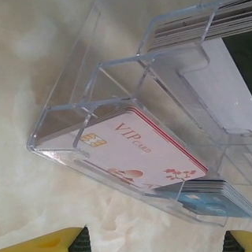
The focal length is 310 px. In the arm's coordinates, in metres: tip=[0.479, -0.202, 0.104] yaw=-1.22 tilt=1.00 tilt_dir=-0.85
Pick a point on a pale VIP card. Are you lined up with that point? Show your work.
Pale VIP card: pixel (144, 148)
Going straight down, the gripper lands at: (5, 189)
Gap right in the picture ≈ 0.049 m
Gap up in the picture ≈ 0.016 m
Picture right, in the arm's axes = (cos(yaw), sin(yaw)) = (cos(-1.22), sin(-1.22)) = (0.344, -0.939)
Picture up, in the arm's axes = (-sin(yaw), cos(yaw)) = (0.939, 0.344)
Move = gap right * picture right + gap up * picture up = 0.049 * (0.344, -0.939) + 0.016 * (0.939, 0.344) = (0.032, -0.041) m
Target = tip + move = (0.479, -0.202) + (0.032, -0.041) = (0.511, -0.243) m
Length of the move = sqrt(0.032^2 + (-0.041)^2) = 0.052 m
Lined up (within 0.02 m)? 0.052 >= 0.02, so no
